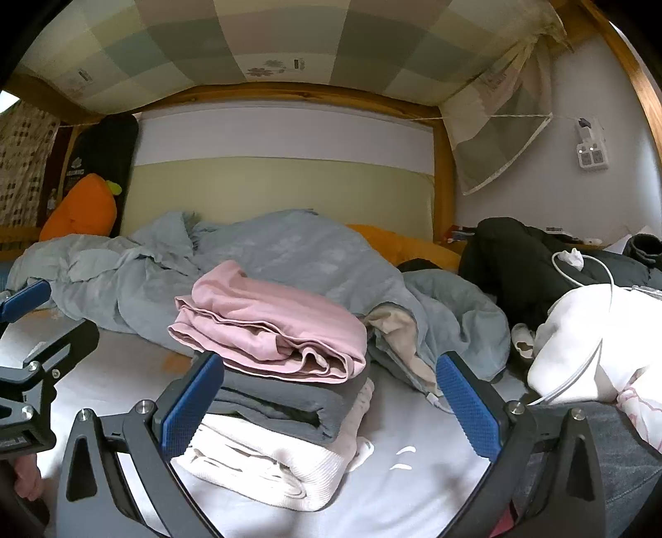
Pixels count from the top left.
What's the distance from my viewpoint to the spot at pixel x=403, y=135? 999 mm
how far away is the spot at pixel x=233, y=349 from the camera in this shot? 179 mm
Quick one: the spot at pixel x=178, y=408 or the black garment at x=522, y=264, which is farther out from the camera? the black garment at x=522, y=264
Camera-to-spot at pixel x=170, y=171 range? 866 mm
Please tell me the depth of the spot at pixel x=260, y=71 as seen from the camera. 692 mm
